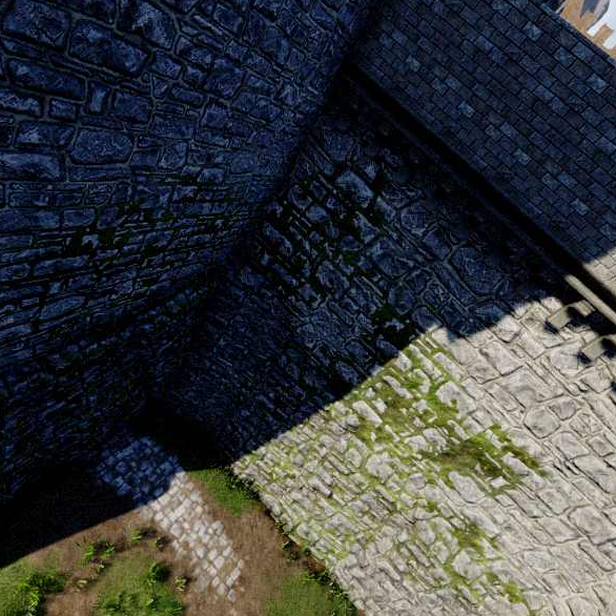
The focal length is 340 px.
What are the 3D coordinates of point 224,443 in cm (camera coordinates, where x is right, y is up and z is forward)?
(-332, -536, 1322)

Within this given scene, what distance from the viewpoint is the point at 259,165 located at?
8472mm

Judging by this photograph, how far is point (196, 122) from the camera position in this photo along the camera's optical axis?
5932mm

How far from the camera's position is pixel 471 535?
35.5ft

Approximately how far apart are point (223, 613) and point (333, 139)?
14.4 metres

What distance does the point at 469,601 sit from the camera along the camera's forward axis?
1130 centimetres

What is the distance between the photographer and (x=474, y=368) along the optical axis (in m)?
9.13

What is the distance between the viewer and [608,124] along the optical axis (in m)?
6.23

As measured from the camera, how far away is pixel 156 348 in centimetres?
1036

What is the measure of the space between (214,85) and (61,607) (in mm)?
12995

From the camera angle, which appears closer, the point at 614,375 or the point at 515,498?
the point at 614,375

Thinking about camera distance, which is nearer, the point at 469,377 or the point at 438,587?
the point at 469,377

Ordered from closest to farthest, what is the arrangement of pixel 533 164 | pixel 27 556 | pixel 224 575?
pixel 533 164 → pixel 27 556 → pixel 224 575

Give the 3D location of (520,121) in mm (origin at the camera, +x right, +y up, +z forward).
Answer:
(4220, 3697, 6758)

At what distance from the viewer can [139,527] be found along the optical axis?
1049 centimetres

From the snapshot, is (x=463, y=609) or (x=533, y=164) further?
(x=463, y=609)

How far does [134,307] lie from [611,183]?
36.0 ft

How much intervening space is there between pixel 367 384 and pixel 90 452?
9425 millimetres

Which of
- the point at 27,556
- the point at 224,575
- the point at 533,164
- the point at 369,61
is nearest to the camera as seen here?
the point at 533,164

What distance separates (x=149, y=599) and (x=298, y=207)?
12220 mm

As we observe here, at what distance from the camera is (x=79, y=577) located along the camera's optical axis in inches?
359

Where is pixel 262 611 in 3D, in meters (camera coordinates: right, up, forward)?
(-1.51, -9.99, 10.86)

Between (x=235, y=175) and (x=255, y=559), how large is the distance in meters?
12.6
